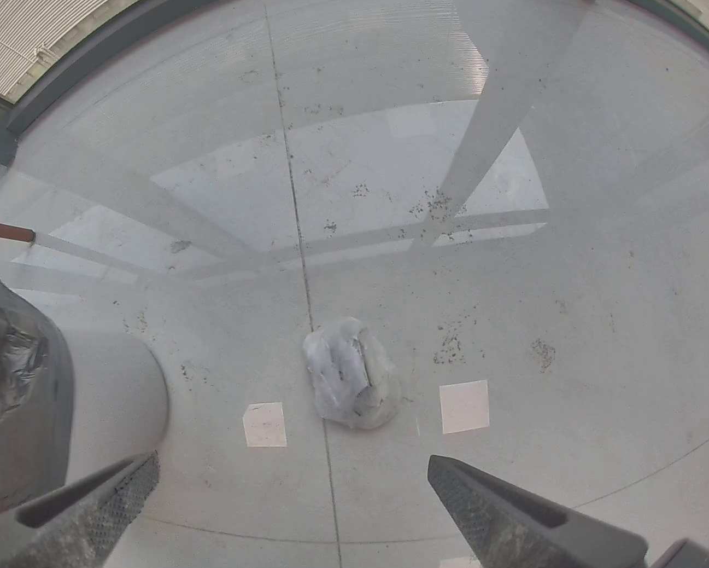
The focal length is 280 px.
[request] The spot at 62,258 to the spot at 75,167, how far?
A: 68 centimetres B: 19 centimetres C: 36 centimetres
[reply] B
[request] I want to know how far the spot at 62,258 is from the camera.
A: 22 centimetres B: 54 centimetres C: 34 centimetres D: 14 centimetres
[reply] C
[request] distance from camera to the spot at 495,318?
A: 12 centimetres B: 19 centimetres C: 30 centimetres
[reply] C
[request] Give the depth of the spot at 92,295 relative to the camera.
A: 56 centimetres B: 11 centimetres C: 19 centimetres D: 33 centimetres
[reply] D
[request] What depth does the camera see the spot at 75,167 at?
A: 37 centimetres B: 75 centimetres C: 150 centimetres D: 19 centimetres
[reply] A
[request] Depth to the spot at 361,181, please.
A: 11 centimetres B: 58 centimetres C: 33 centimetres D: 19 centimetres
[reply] C
